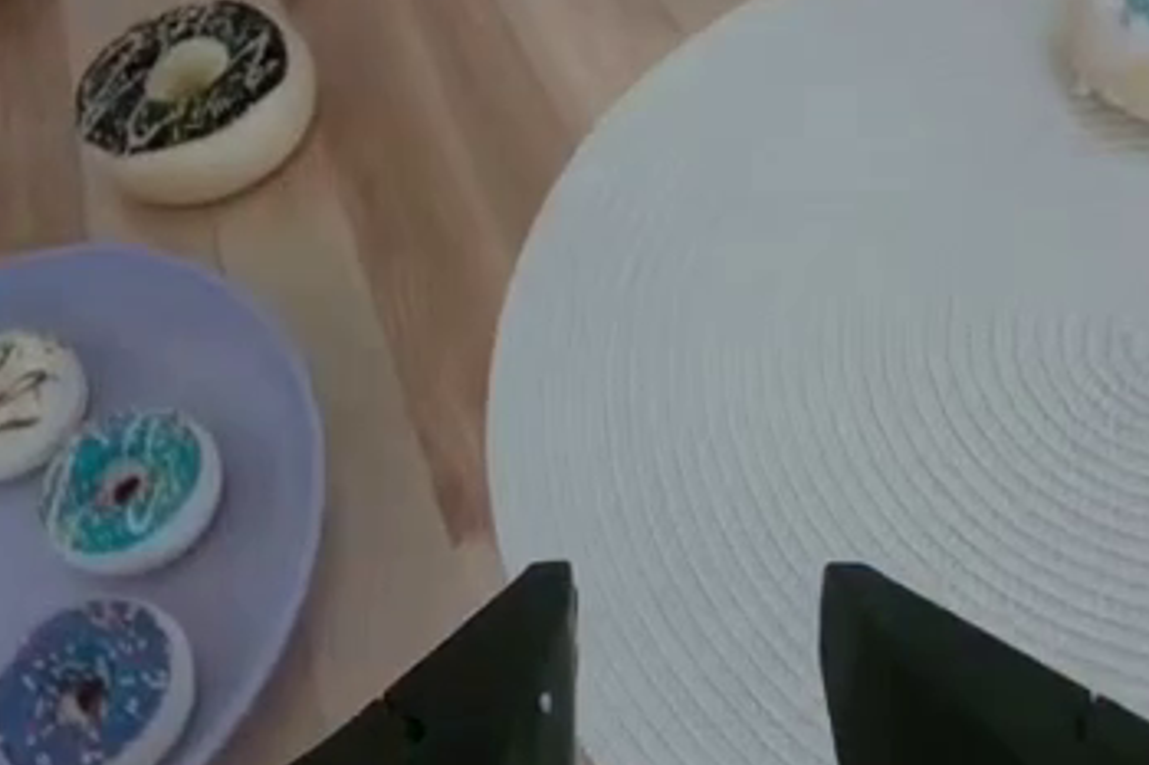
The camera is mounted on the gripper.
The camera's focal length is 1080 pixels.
Estimate the tiny teal donut located at (129, 490)'s real width, not how big it looks in the image. Reply in plain English.
For the tiny teal donut located at (129, 490), the width is 49 mm.
So how far away from us is the blue donut located at (93, 677) in this picture? Reply in plain English.
The distance from the camera to the blue donut located at (93, 677) is 261 mm.
The tiny teal donut located at (129, 490) to the blue donut located at (93, 677), how far? Reply in plain English.
The straight-line distance between the tiny teal donut located at (129, 490) and the blue donut located at (93, 677) is 52 mm.
